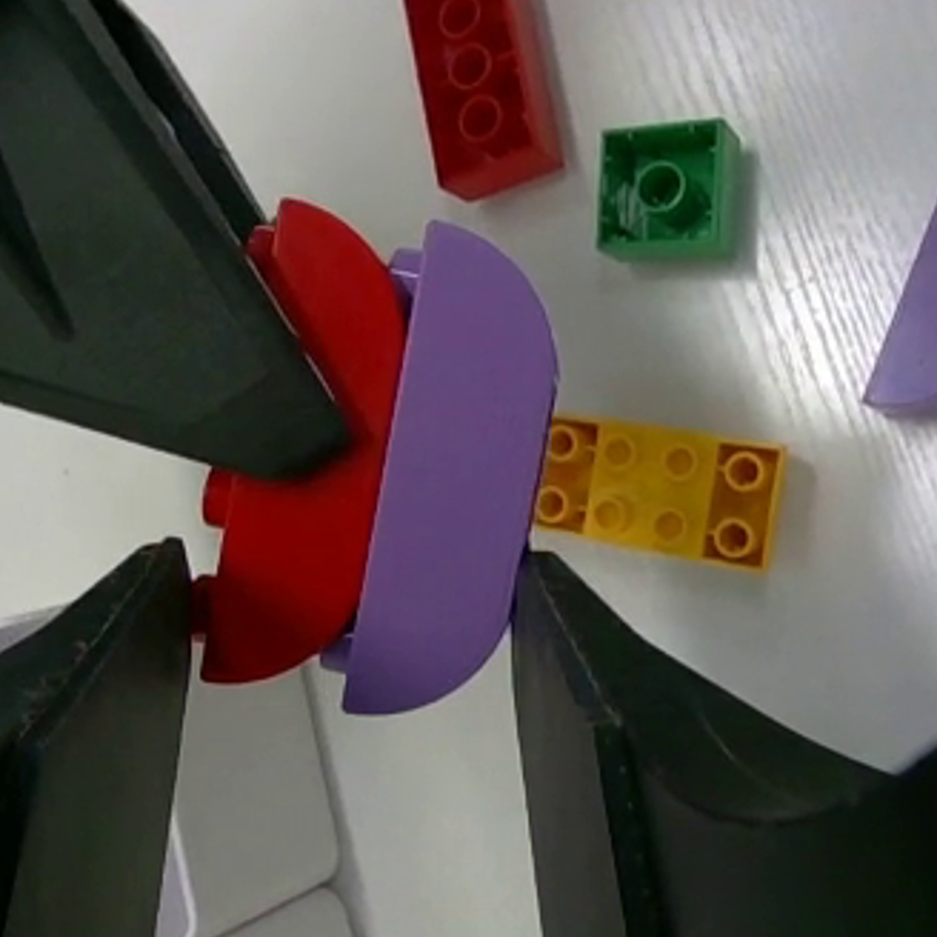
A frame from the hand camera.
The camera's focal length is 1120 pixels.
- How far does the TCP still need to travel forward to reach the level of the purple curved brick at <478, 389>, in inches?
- 0.4 in.
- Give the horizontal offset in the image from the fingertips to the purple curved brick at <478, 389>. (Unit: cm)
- Right 1.6 cm.
